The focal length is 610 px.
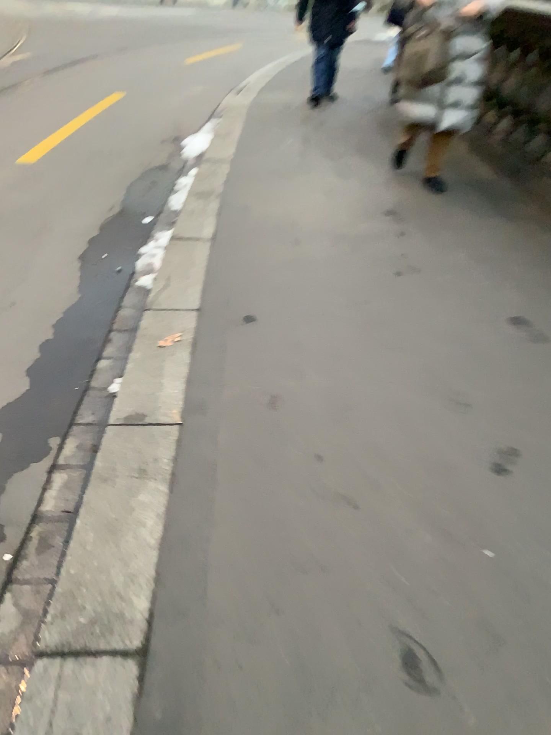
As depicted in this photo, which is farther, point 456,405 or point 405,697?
point 456,405

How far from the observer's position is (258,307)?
8.89 feet

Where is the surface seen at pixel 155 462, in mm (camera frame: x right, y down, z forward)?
(-369, 317, 1873)

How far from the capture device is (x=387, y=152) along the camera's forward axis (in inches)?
194

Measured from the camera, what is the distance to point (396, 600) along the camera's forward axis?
1.46 metres

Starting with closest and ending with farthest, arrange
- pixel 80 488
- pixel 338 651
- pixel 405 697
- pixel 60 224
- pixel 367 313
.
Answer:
1. pixel 405 697
2. pixel 338 651
3. pixel 80 488
4. pixel 367 313
5. pixel 60 224

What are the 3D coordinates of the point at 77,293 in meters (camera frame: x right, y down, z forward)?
(-0.98, -0.33, 3.02)

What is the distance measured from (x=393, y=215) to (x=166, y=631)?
2.93 m

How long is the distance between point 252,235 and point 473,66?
1.69 metres

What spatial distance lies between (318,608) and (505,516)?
608 mm

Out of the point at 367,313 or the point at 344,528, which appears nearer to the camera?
the point at 344,528

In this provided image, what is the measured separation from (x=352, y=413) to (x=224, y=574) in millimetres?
766

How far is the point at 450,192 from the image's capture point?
13.4ft

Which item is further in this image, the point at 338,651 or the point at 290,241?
the point at 290,241

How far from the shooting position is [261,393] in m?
2.17

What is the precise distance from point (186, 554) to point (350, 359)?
1076mm

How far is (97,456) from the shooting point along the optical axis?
190cm

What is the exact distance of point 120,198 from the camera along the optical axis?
4254mm

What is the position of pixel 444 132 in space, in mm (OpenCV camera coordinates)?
(1107, -1477, 3934)

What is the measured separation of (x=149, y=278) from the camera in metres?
3.12

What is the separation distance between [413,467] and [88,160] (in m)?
4.15

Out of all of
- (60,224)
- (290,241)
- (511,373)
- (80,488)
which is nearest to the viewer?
(80,488)

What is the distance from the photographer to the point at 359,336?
251 cm
